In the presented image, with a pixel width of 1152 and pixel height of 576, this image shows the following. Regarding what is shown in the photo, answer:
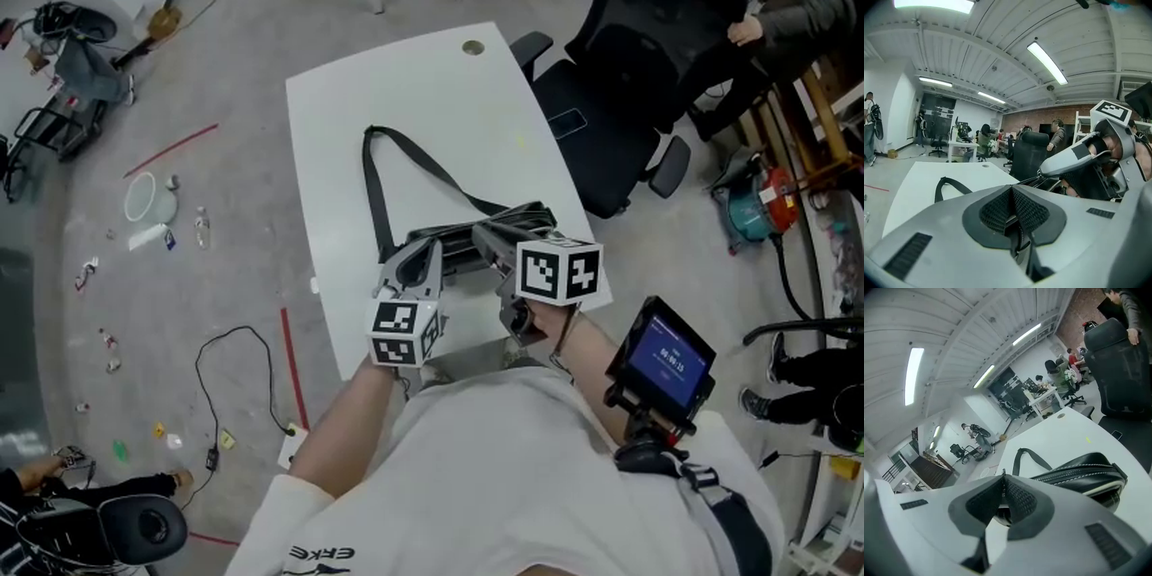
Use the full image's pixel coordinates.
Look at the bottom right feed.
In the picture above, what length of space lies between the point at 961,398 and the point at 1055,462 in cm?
367.4

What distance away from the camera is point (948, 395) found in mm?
2801

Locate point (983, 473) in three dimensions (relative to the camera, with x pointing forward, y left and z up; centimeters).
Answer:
(185.3, 59.4, -99.0)

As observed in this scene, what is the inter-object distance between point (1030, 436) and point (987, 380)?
4.762 metres

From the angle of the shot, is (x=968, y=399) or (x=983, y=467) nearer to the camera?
(x=983, y=467)

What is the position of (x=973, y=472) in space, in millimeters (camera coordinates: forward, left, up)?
(2761, 1229, -1483)

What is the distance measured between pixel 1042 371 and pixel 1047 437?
4.626m

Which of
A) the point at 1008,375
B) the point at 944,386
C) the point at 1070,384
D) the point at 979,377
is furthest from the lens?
the point at 1008,375

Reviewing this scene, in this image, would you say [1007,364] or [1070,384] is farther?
[1007,364]

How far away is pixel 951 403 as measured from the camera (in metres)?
3.221

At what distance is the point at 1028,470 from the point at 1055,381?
77.60 inches

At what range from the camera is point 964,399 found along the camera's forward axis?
3.023 m

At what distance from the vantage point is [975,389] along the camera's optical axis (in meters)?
3.875

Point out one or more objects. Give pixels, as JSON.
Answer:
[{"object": "bag", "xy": [1078, 471]}]

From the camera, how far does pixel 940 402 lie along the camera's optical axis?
105.70 inches

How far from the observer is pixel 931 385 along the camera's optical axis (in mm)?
1523

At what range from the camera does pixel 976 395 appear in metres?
3.681

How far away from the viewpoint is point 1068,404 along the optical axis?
1.888m
